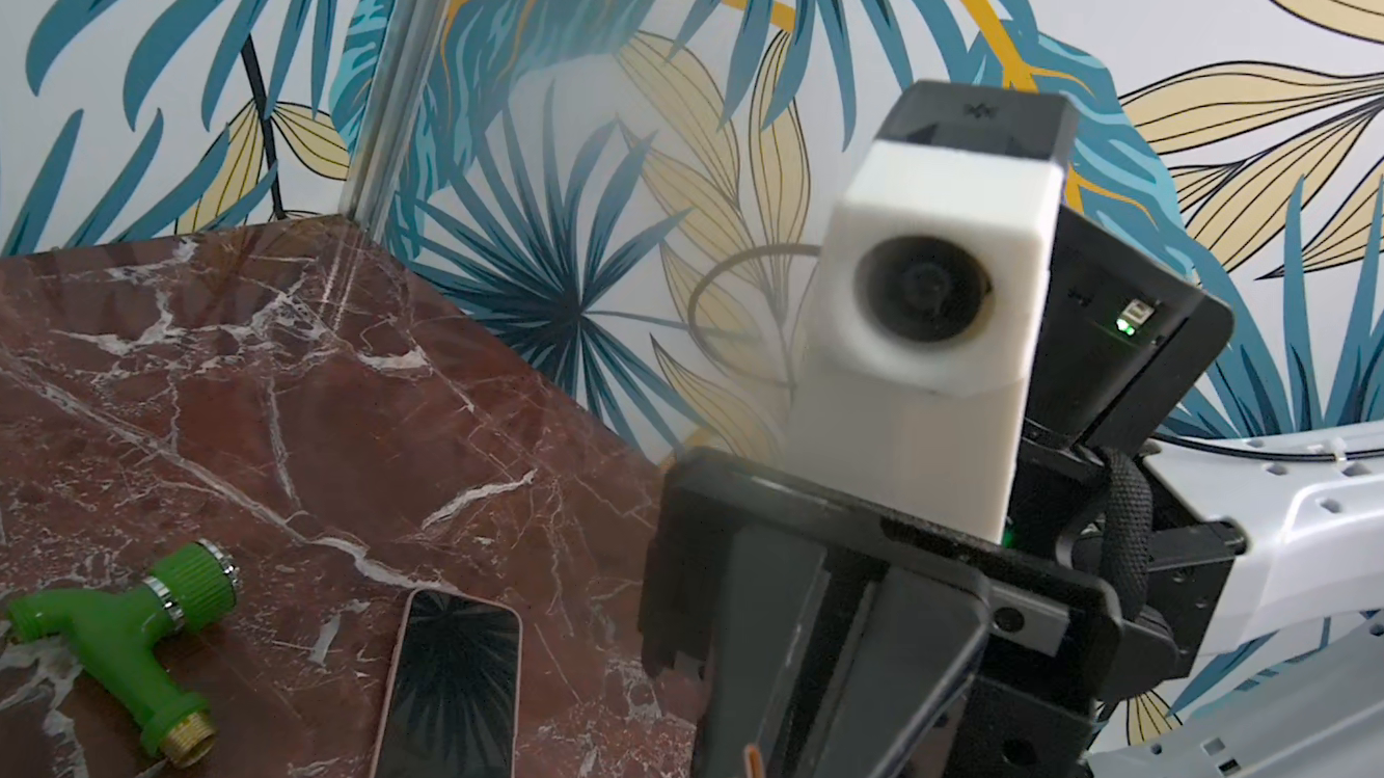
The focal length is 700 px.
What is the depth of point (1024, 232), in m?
0.099
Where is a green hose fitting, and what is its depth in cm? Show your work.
Pixel: (115, 624)
Edge pixels: (122, 592), (176, 765)
Apparent size = √((176 - 122)² + (765 - 592)²) = 181 px
Actual size ≈ 8.2 cm
Depth = focal length · actual size / apparent size = 700 · 8.2 / 181 = 31.7 cm
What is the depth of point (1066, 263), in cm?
17.8
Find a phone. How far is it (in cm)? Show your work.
Pixel: (455, 672)
Edge pixels: (382, 714), (513, 741)
Apparent size = √((513 - 382)² + (741 - 714)²) = 134 px
Actual size ≈ 7.3 cm
Depth = focal length · actual size / apparent size = 700 · 7.3 / 134 = 38.1 cm
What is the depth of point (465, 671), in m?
0.412
